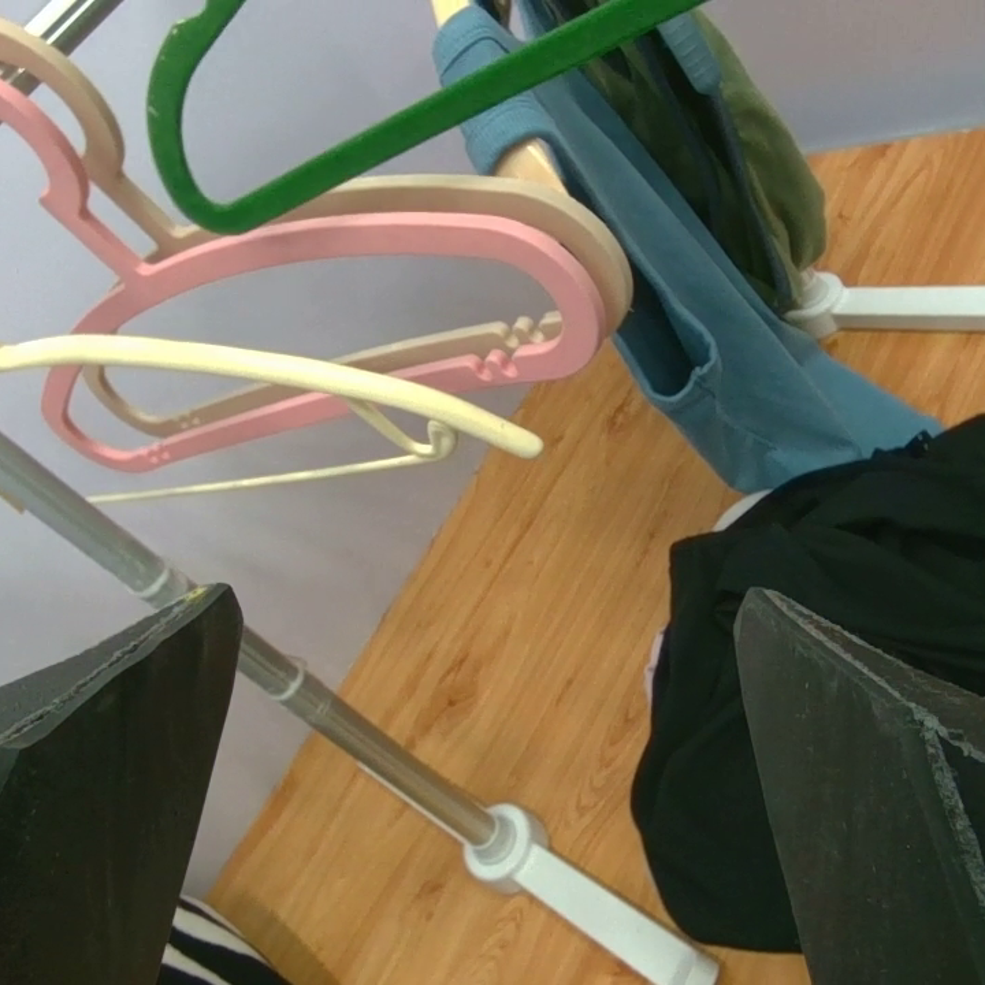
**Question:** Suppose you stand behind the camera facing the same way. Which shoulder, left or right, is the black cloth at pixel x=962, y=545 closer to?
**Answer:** right

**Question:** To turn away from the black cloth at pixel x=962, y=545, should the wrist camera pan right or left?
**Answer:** left

